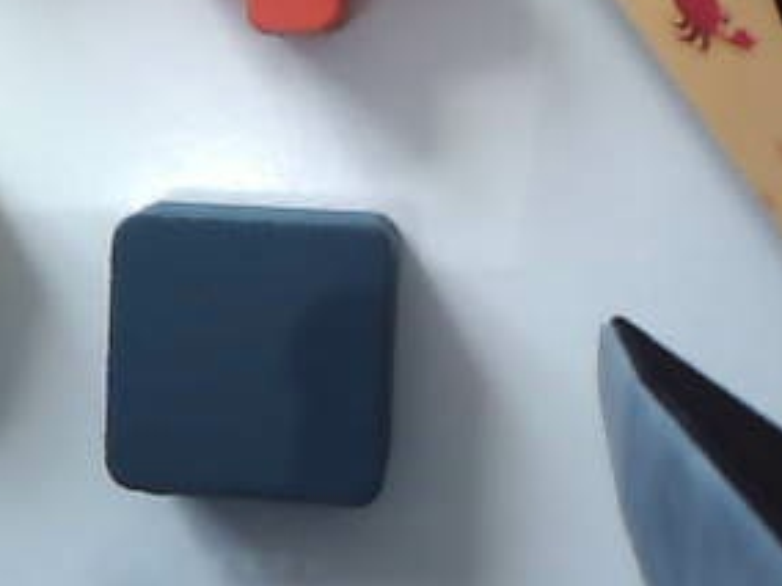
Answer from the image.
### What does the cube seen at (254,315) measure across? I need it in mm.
35 mm.

